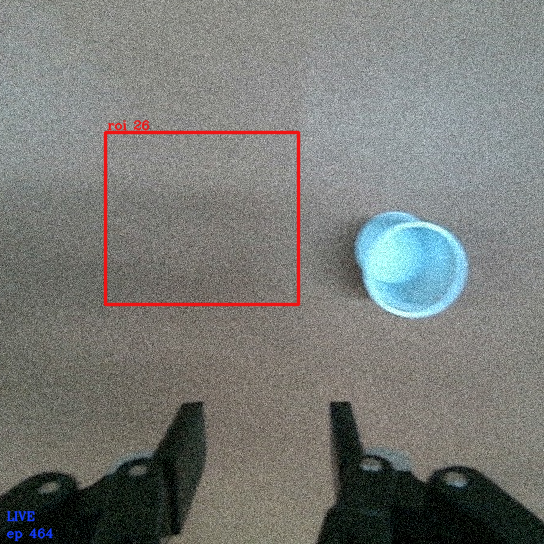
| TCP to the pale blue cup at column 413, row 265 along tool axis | 0.343 meters |
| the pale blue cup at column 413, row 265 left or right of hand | right |
